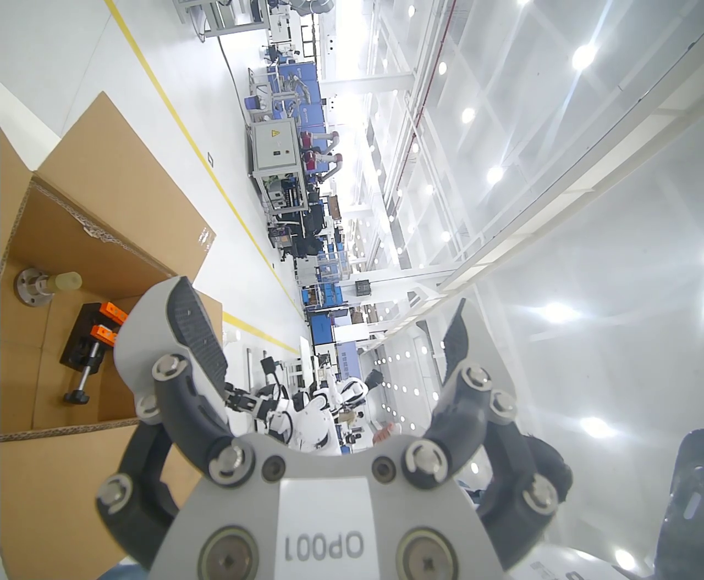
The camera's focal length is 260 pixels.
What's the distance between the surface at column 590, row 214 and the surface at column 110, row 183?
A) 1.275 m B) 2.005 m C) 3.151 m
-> C)
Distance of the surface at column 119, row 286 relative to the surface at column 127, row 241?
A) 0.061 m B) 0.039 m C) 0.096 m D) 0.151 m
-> D)
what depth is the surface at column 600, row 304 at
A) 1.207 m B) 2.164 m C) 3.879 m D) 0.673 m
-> B)
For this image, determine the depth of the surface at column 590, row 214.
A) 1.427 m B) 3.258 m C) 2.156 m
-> C)
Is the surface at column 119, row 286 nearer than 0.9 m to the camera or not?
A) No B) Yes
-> B)
